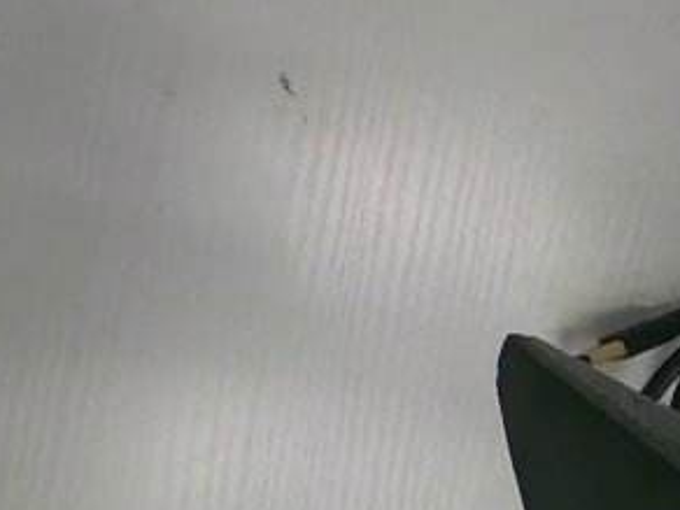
Assess if the surface at column 615, row 105 is at a larger distance from the camera than the surface at column 569, row 415.
Yes.
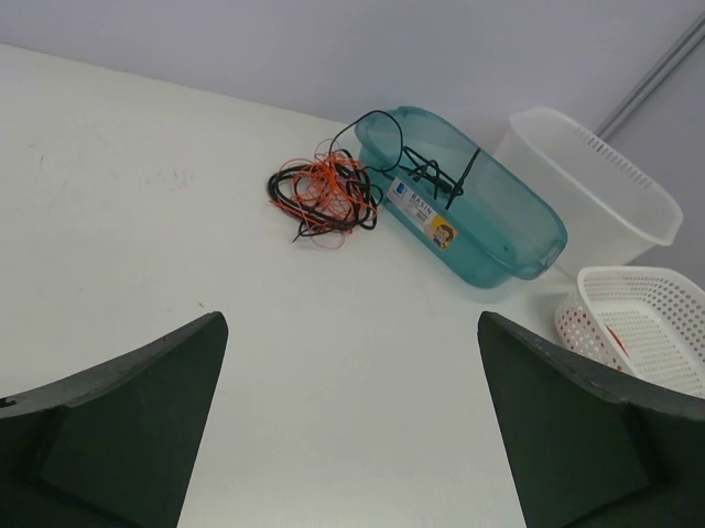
Assess if the surface at column 636, row 95 is at a larger distance from the camera than the surface at column 4, row 284.
Yes.
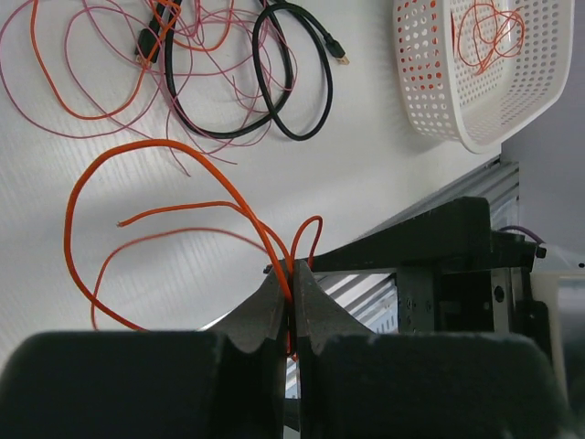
Assess if the surface at column 477, row 180 is at a larger distance from the camera than the surface at column 322, row 236.
Yes.
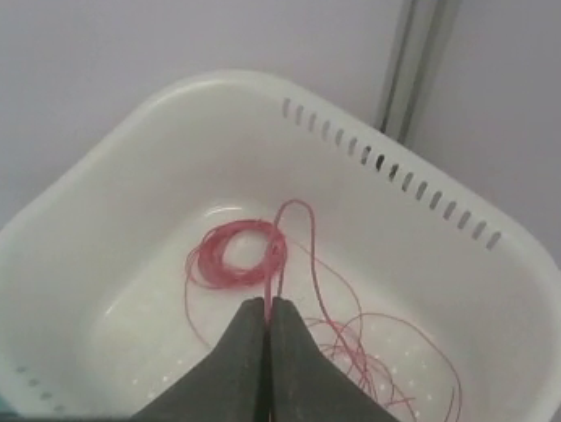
Assess if the surface at column 8, row 64 is at a larger distance from the camera than the surface at column 274, row 314.
Yes.
